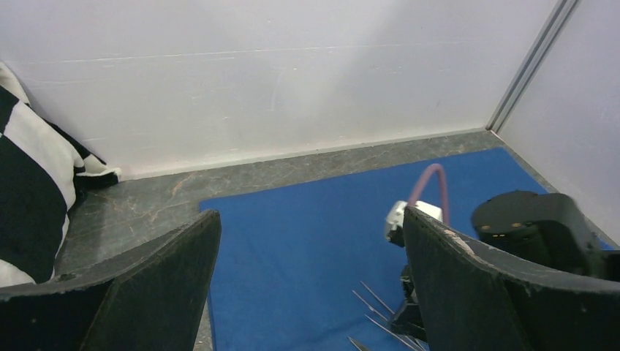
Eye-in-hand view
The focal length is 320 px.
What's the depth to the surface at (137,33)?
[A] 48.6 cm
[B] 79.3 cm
[A] 48.6 cm
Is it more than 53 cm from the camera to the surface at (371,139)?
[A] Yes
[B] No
[A] Yes
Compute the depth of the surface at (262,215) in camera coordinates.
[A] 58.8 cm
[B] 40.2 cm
[A] 58.8 cm
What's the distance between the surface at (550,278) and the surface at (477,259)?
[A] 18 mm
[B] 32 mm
[A] 18 mm
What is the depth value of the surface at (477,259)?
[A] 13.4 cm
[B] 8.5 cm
[B] 8.5 cm
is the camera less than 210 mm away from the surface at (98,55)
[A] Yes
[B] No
[B] No
